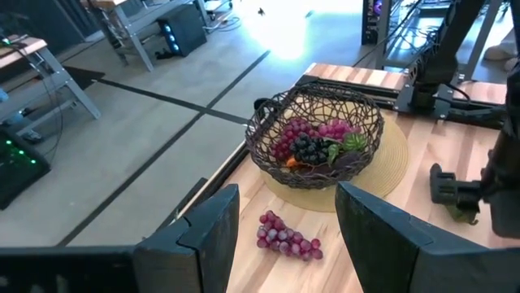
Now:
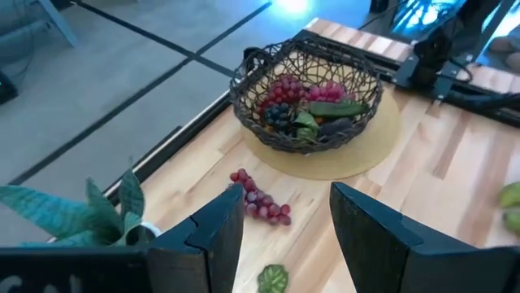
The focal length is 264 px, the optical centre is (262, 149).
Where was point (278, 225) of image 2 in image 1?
[311, 259]
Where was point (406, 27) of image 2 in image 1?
[399, 52]
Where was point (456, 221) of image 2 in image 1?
[484, 234]
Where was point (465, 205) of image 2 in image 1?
[490, 216]
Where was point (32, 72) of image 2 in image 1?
[62, 147]
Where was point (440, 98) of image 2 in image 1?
[442, 117]
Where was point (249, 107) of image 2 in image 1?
[265, 151]
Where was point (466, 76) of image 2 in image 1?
[462, 96]
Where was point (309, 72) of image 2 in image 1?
[316, 112]
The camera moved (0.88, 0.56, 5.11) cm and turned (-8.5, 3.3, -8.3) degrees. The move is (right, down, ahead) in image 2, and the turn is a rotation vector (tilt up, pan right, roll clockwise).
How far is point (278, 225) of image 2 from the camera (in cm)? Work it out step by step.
Match in image 1: (311, 259)
Lens distortion: small
With the camera's turn undone = (311, 259) rotated by (8.5, -3.3, 8.3) degrees = (281, 219)
Parallax in y = 219 − 225 = -6 px, too small to triangulate
Estimated depth ≈ 47.6 cm
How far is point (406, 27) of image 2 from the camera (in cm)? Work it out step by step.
Match in image 1: (399, 52)
Lens distortion: small
With the camera's turn undone = (399, 52) rotated by (8.5, -3.3, 8.3) degrees = (404, 30)
Parallax in y = 30 − 27 = 3 px, too small to triangulate
Estimated depth ≈ 203.2 cm
